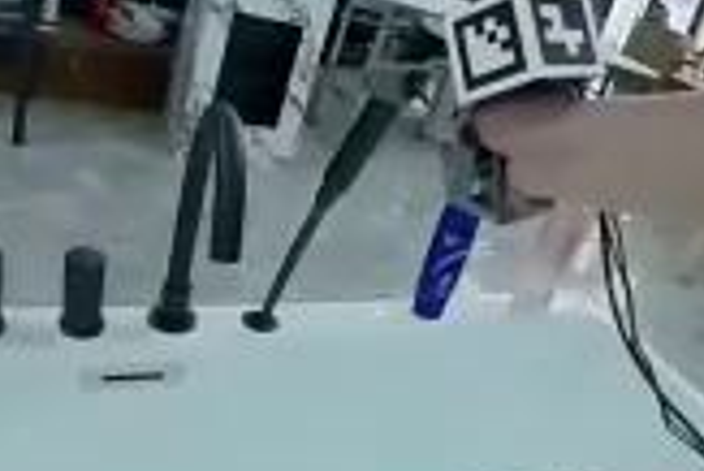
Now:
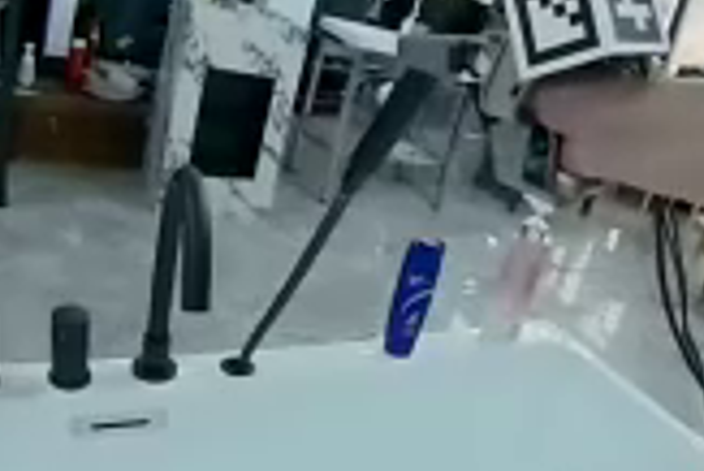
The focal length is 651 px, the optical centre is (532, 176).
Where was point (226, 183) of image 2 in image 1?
[249, 130]
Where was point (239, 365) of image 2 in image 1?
[261, 319]
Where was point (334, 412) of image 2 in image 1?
[357, 374]
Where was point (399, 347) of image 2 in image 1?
[429, 309]
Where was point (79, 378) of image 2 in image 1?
[92, 325]
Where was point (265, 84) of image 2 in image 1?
[293, 32]
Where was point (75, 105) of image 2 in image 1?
[98, 45]
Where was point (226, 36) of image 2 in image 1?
out of view
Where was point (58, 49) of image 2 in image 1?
out of view
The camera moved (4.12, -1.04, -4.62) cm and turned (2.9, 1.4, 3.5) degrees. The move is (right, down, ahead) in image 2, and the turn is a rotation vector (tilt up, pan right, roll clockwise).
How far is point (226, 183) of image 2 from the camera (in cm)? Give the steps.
Same point in image 1: (249, 130)
Lens distortion: too large to triangulate
Depth by eye ≈ 242.9 cm
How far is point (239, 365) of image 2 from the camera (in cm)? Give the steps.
Same point in image 1: (261, 319)
Lens distortion: too large to triangulate
Depth by eye ≈ 76.7 cm
